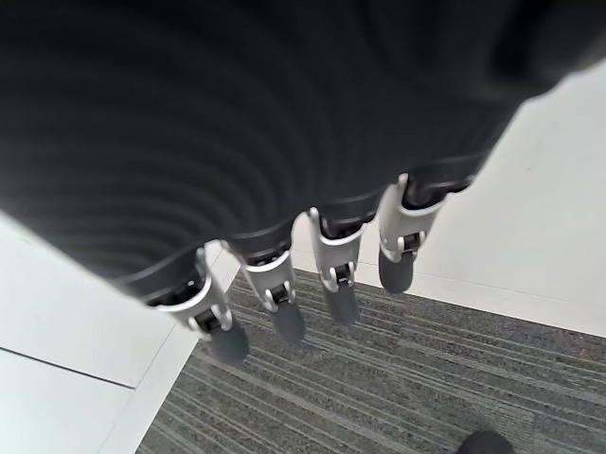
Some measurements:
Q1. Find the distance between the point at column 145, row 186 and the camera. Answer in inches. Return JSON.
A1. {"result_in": 1.9}

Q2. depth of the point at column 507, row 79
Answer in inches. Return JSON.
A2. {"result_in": 1.9}

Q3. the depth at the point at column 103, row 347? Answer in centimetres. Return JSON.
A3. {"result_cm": 61.1}

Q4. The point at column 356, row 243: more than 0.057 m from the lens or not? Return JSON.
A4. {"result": true}

